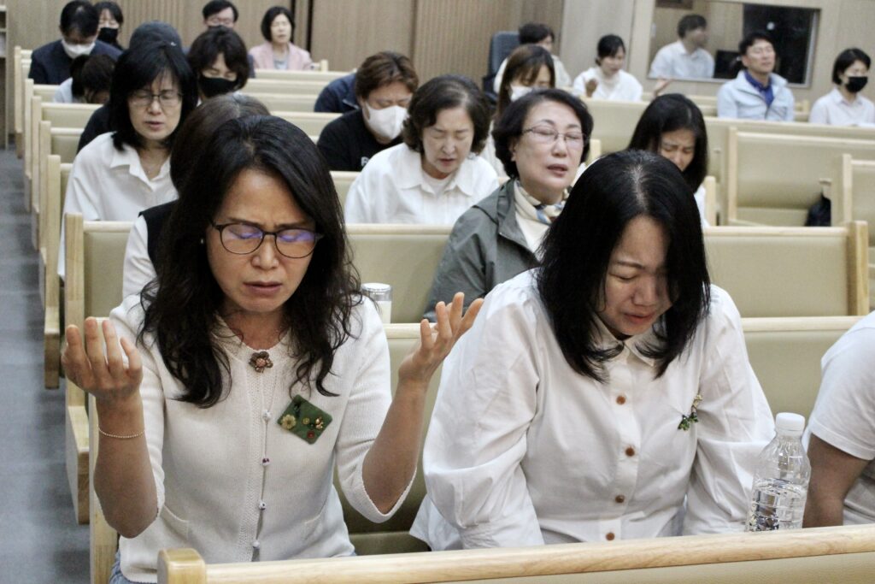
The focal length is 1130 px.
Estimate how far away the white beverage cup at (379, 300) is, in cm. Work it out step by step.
Opposite edges: (384, 283), (384, 323)
Physical size ≈ 10.1 cm
Size in the image = 323 - 283 = 40 px
Depth = focal length · physical size / size in the image = 1130 · 10.1 / 40 = 285.3 cm
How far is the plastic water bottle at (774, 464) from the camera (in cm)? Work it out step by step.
Opposite edges: (790, 412), (774, 530)
Physical size ≈ 19.3 cm
Size in the image = √((790 - 774)² + (530 - 412)²) = 119 px
Depth = focal length · physical size / size in the image = 1130 · 19.3 / 119 = 183.3 cm
